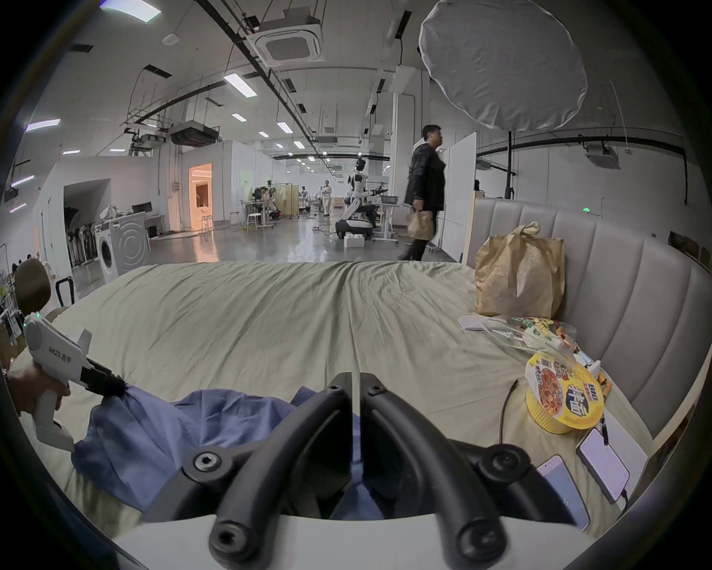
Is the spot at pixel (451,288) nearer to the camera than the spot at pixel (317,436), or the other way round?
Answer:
the spot at pixel (317,436)
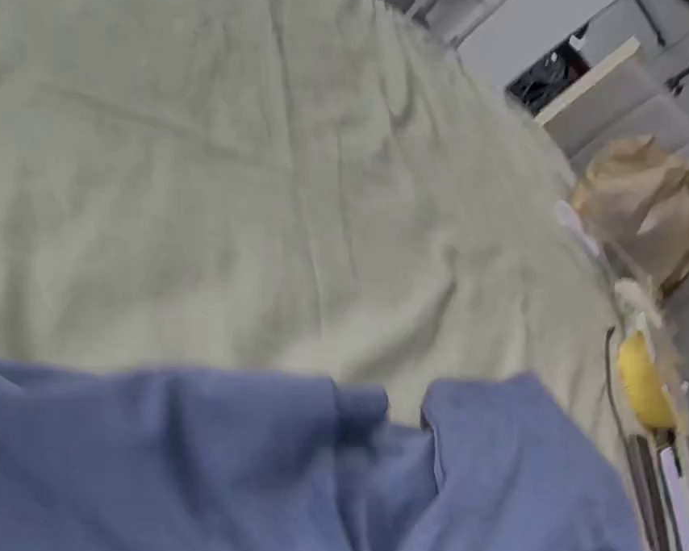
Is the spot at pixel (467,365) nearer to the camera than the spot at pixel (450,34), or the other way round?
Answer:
the spot at pixel (467,365)
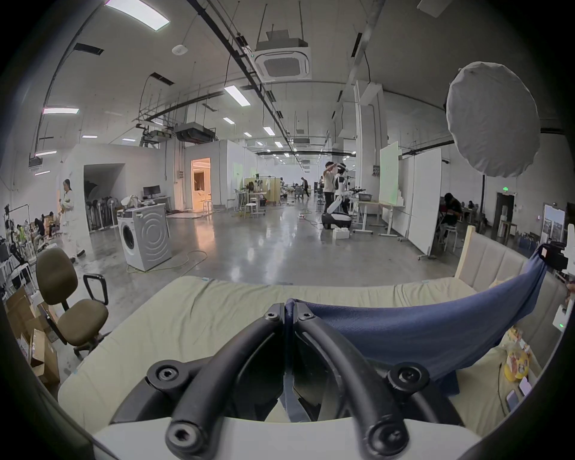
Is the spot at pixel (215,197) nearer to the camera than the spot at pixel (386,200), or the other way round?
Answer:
the spot at pixel (386,200)
